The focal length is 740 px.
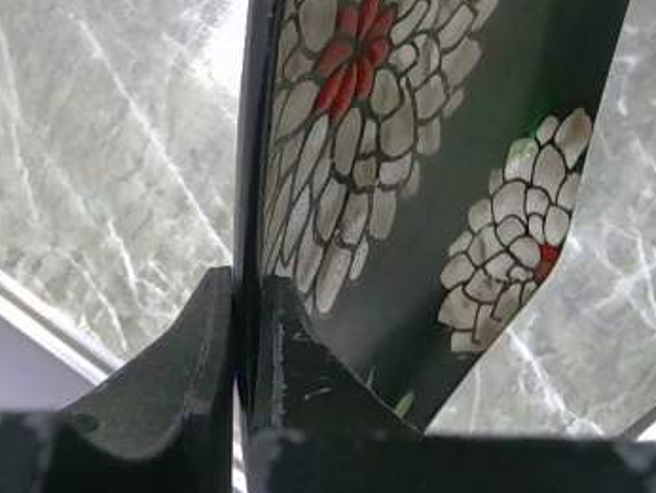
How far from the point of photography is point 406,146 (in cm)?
19.1

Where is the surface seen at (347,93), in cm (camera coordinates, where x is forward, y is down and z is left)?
(15.1, -3.1, -0.4)

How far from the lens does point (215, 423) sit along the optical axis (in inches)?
3.08

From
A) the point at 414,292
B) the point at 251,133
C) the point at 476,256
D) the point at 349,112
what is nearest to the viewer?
the point at 251,133

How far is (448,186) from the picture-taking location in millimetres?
225

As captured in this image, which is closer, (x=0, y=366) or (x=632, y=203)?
(x=632, y=203)

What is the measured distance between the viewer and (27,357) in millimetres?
403

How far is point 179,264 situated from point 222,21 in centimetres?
11.7

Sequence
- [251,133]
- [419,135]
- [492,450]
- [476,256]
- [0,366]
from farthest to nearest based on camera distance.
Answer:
[0,366] → [476,256] → [419,135] → [251,133] → [492,450]

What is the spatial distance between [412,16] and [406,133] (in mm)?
35

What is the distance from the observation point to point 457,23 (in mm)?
181

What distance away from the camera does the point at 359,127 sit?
163 millimetres

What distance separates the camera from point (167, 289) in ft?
1.186

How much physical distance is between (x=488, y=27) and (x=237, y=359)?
0.130 m

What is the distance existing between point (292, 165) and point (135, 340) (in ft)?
0.844

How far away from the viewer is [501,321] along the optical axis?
0.283 m

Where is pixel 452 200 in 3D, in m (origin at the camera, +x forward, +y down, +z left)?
(0.233, -0.015, -0.038)

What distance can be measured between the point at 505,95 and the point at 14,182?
9.46 inches

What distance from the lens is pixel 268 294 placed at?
0.129m

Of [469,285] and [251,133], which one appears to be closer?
[251,133]

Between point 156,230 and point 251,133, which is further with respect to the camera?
point 156,230

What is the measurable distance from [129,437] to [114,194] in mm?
290

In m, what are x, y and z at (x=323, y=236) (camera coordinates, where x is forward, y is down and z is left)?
(0.171, -0.003, 0.001)
